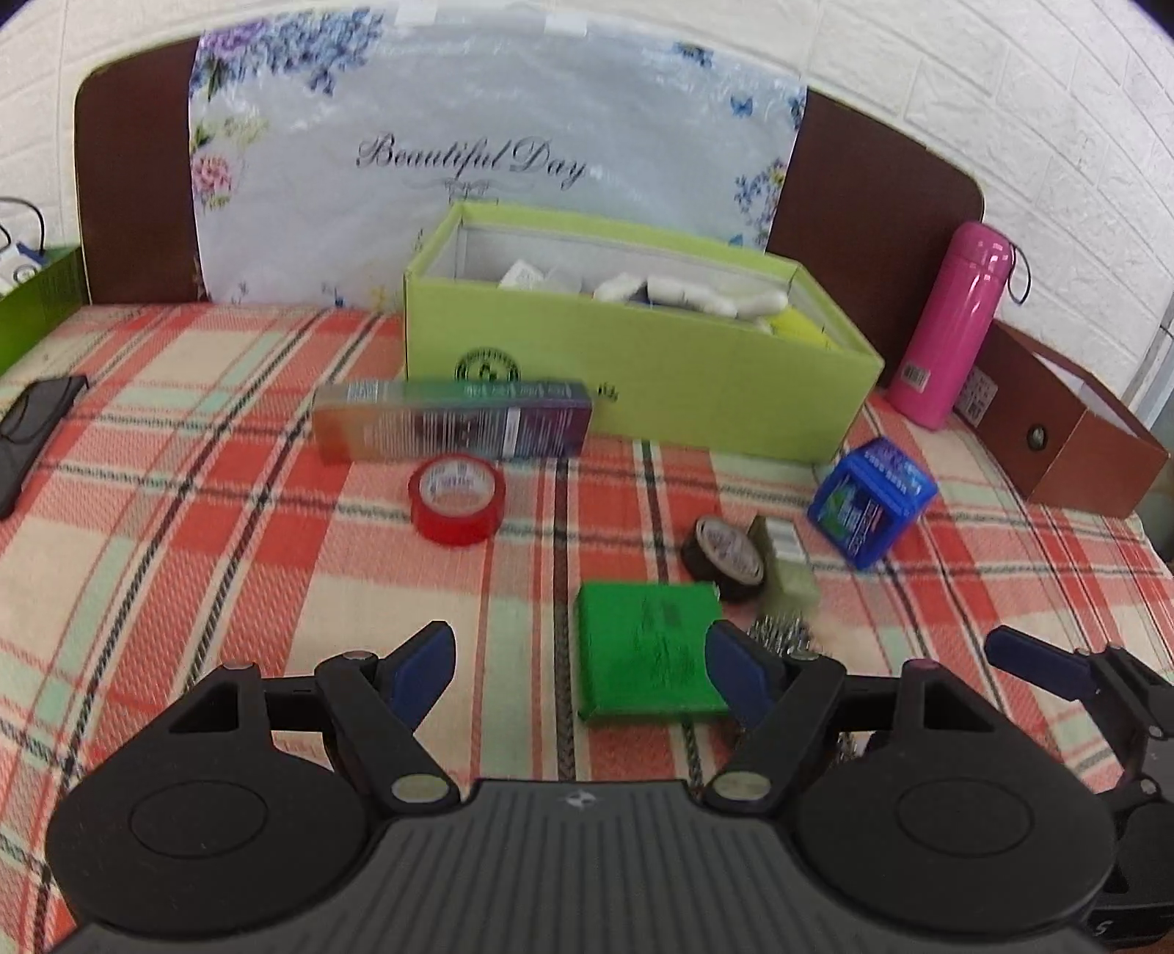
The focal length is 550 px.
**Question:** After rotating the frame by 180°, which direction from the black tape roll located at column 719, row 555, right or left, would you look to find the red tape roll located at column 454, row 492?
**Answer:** right

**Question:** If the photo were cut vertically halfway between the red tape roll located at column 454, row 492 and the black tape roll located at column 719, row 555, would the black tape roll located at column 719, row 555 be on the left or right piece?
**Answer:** right

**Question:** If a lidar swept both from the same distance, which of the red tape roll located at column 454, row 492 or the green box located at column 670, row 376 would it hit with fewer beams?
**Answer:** the red tape roll

